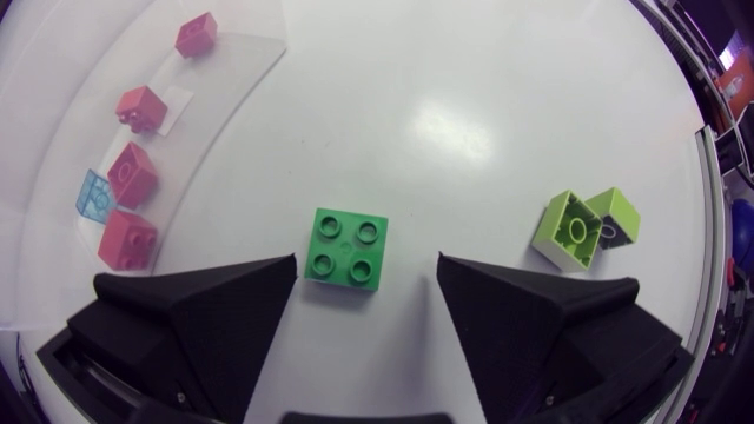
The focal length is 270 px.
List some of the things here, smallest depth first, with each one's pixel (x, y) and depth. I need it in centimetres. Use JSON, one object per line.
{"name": "red toy brick", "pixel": [194, 38], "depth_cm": 9.1}
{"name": "lime green toy brick", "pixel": [568, 232], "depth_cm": 10.6}
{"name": "lime green toy brick", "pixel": [345, 249], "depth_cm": 10.9}

